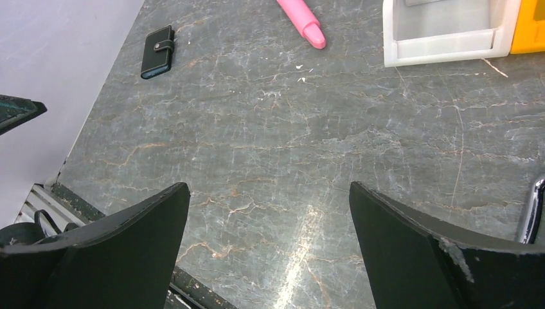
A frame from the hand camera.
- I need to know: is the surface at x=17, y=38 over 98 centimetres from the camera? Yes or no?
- No
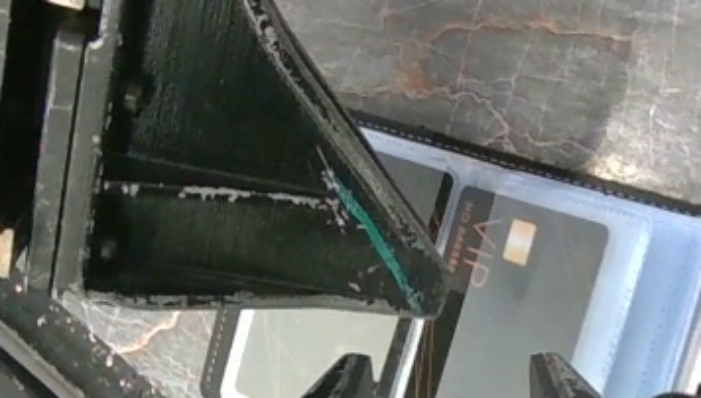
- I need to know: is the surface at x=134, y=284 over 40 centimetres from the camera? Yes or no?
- No
